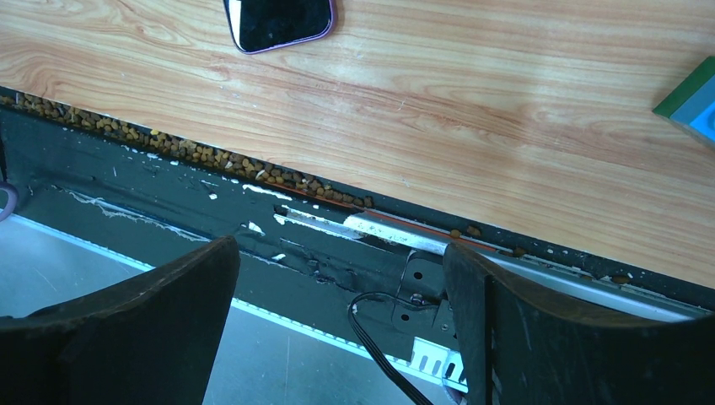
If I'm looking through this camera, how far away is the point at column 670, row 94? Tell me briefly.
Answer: That's 18.2 cm.
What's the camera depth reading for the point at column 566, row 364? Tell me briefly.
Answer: About 6.0 cm.
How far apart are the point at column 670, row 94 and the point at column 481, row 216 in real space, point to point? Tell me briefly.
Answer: It's about 11.4 cm.
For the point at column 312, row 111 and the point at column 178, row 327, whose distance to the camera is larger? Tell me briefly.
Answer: The point at column 312, row 111 is the farther one.
